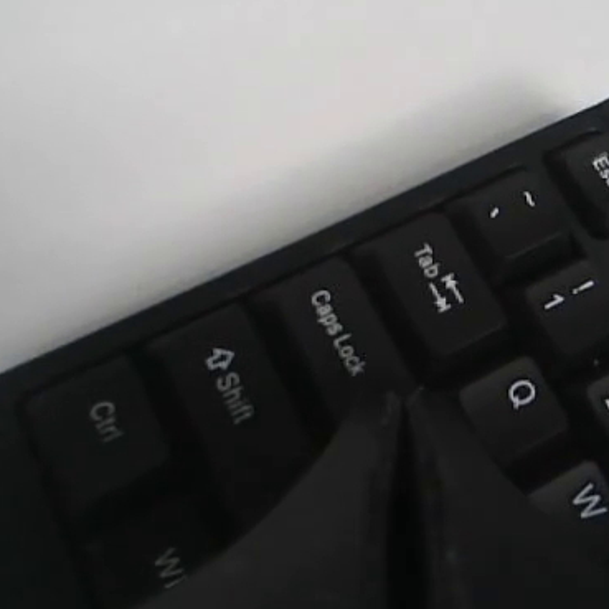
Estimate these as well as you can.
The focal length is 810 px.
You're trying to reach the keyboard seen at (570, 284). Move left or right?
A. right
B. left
A
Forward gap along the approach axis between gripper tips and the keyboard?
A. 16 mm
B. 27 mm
B
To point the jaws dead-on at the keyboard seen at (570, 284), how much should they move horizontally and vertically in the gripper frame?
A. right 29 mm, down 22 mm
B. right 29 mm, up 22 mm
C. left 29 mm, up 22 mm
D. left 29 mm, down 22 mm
B
